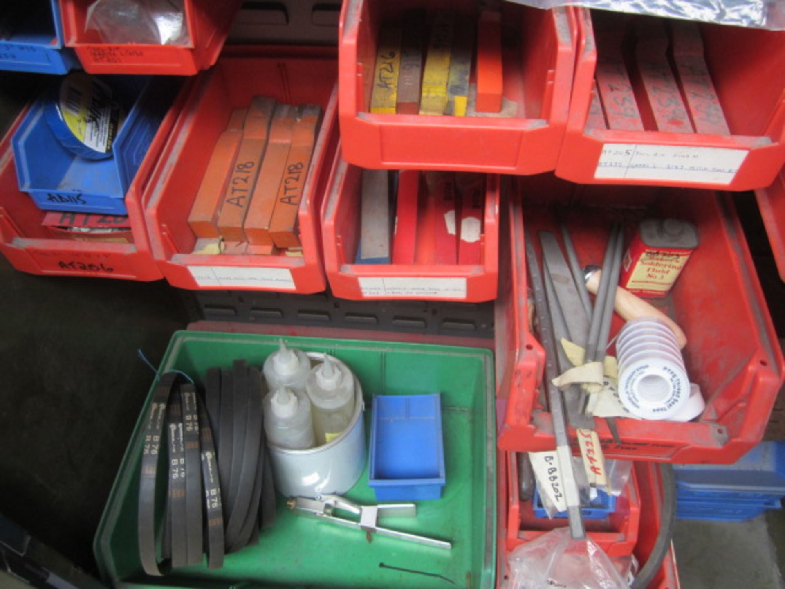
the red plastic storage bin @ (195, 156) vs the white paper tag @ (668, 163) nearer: The white paper tag.
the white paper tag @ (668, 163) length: 121 mm.
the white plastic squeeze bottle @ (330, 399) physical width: 57 mm.
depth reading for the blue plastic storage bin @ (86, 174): 853 mm.
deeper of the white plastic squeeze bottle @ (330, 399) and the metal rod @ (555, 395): The white plastic squeeze bottle.
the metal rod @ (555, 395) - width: 11 mm.
